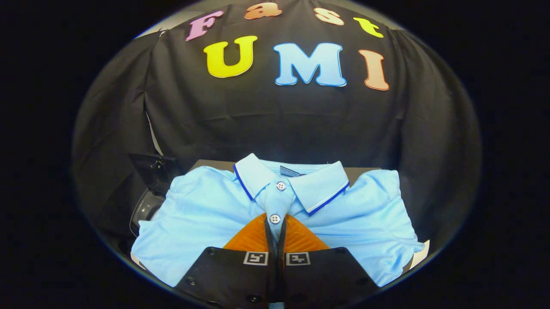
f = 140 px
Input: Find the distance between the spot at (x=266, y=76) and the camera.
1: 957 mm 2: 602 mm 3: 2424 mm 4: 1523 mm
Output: 2: 602 mm
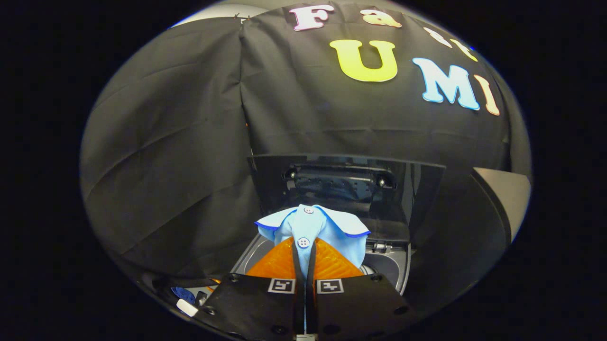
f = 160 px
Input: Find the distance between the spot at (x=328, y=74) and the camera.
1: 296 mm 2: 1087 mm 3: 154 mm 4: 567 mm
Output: 4: 567 mm
